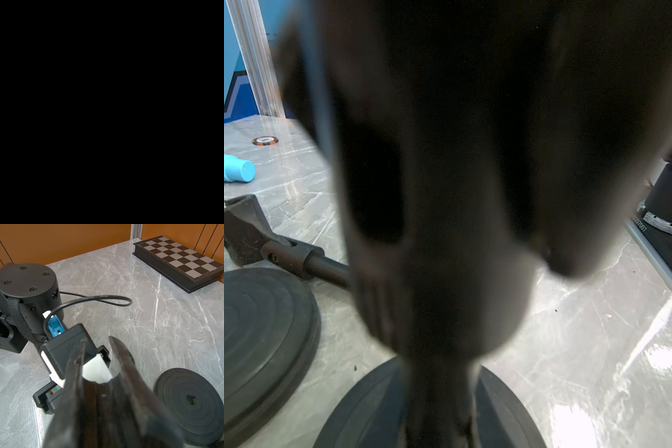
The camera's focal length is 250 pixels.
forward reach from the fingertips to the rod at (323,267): 0.091 m
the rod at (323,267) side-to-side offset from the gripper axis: left: 0.086 m
